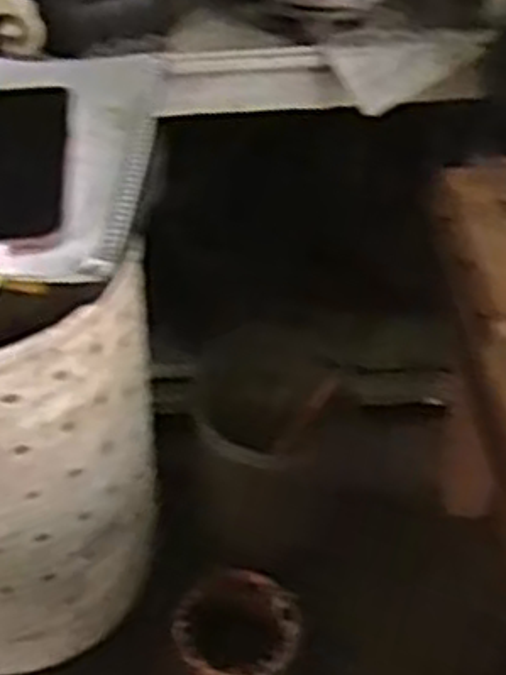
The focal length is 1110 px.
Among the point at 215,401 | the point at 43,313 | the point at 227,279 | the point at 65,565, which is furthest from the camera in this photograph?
the point at 227,279

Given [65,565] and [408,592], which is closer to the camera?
[65,565]

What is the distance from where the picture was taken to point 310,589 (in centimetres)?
96.1

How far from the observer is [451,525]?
40.11 inches

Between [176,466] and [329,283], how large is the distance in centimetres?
27.3

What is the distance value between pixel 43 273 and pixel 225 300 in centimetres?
50.1

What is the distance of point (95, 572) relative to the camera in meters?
0.854

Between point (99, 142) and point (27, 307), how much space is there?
12.5 centimetres

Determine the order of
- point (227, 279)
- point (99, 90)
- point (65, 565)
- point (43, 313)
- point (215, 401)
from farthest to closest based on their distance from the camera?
point (227, 279) → point (215, 401) → point (65, 565) → point (99, 90) → point (43, 313)

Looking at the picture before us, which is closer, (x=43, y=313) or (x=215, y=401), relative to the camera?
(x=43, y=313)

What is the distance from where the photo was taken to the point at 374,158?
1.091 m

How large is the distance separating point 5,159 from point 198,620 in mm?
393

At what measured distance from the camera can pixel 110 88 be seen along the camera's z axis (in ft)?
2.414

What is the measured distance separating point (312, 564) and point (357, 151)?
15.67 inches

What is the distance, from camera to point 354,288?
3.643 ft

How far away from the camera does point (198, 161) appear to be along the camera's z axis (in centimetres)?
110.0

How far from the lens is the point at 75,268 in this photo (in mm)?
632

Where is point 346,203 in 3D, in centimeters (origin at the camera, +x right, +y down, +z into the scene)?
(9.2, -13.2, 110.2)

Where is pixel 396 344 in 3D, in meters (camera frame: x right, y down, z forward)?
(0.140, 0.006, 1.104)

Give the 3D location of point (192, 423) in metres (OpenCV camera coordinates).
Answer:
(-0.051, 0.071, 0.926)

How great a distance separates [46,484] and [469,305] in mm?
307

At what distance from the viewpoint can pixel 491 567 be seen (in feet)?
3.260

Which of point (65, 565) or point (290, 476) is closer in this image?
point (65, 565)
